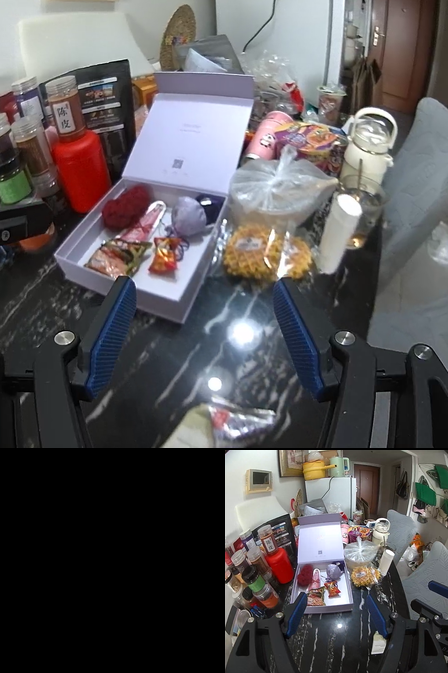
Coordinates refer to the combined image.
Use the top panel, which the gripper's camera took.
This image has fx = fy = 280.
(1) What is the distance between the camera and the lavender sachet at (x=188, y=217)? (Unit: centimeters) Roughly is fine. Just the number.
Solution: 46
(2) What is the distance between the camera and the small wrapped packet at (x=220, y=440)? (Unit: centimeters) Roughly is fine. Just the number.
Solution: 21
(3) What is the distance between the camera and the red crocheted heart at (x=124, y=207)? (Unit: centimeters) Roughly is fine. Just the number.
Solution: 48
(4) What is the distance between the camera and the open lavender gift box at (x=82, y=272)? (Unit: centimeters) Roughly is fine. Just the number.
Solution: 39
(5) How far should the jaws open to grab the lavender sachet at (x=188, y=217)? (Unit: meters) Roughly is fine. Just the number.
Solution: 0.06
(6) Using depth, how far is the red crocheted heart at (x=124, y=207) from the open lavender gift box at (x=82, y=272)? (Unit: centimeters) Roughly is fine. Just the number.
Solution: 14
